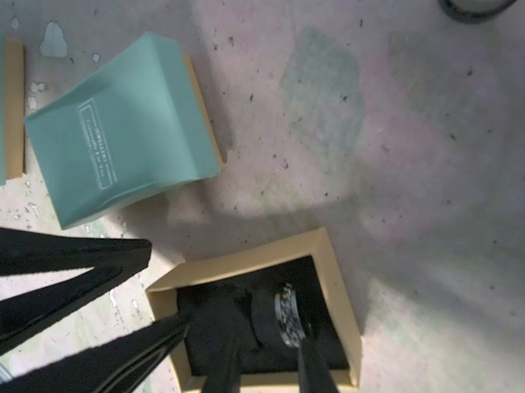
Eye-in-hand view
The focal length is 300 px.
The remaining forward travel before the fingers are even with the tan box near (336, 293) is 1.8 cm.
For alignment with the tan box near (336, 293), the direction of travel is right.
